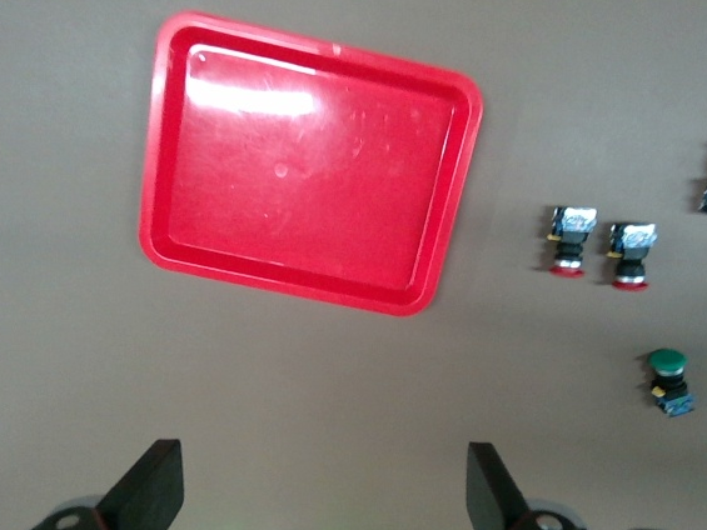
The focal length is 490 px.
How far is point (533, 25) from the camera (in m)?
0.498
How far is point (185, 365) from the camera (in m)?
0.601
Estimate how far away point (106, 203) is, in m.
0.544
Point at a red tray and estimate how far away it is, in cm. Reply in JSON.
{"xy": [308, 160], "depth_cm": 53.4}
